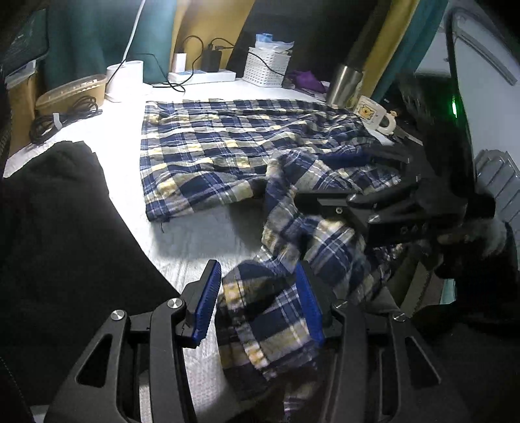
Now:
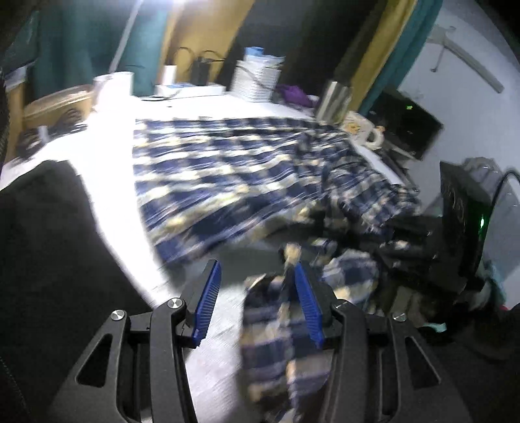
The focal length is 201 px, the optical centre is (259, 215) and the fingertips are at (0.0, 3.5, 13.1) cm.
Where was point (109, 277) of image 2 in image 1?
[114, 251]
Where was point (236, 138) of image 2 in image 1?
[245, 117]
